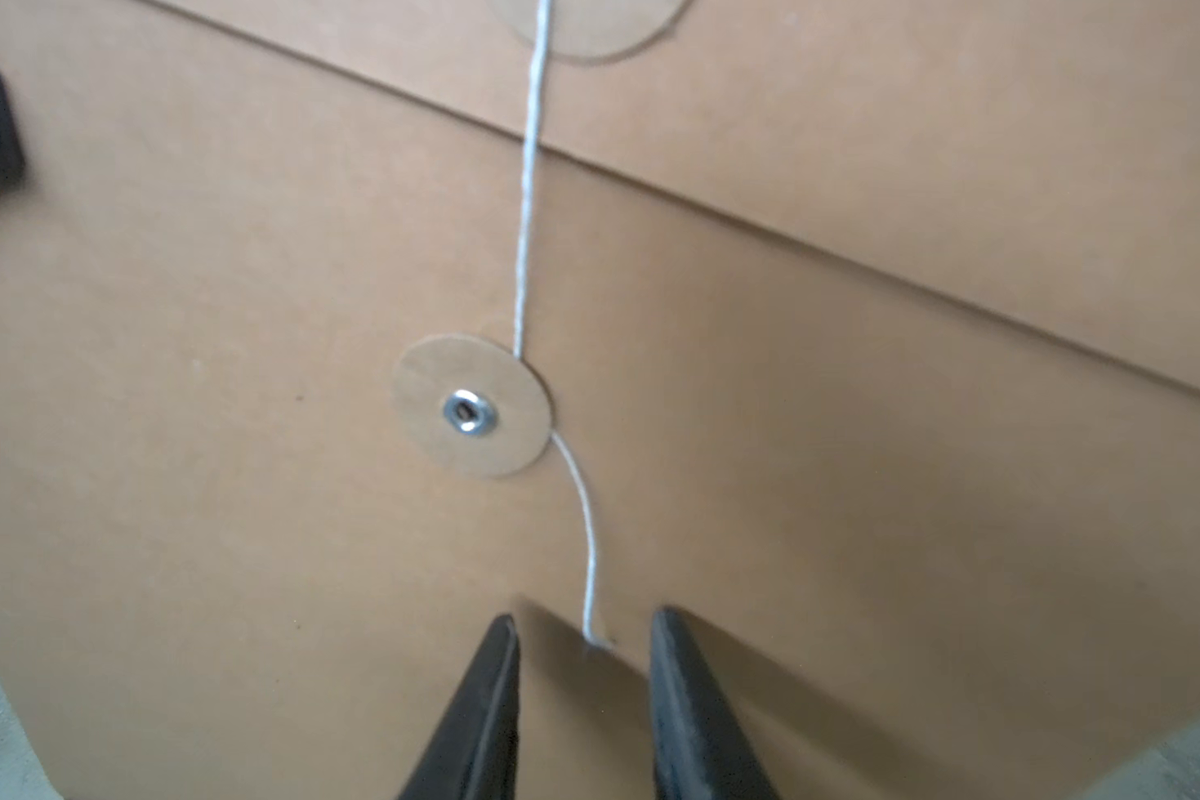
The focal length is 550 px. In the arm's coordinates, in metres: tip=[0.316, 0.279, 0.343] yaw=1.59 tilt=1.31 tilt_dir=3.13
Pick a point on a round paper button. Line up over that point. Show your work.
Round paper button: pixel (470, 417)
Where the gripper would land: (586, 643)
Error right in the picture ≈ -0.022 m
Error up in the picture ≈ 0.015 m
Picture right, in the arm's axes = (cos(yaw), sin(yaw)) = (cos(1.59), sin(1.59)) = (-0.019, 1.000)
Picture up, in the arm's axes = (-sin(yaw), cos(yaw)) = (-1.000, -0.019)
Move = error right × picture right + error up × picture up = -0.022 × (-0.019, 1.000) + 0.015 × (-1.000, -0.019) = (-0.015, -0.022) m
Goal = tip + move = (0.316, 0.279) + (-0.015, -0.022) = (0.301, 0.257) m
Distance to move = √((-0.015)² + (-0.022)²) = 0.027 m
Lined up before moving (within 0.02 m)? 0.027 ≥ 0.02, so no
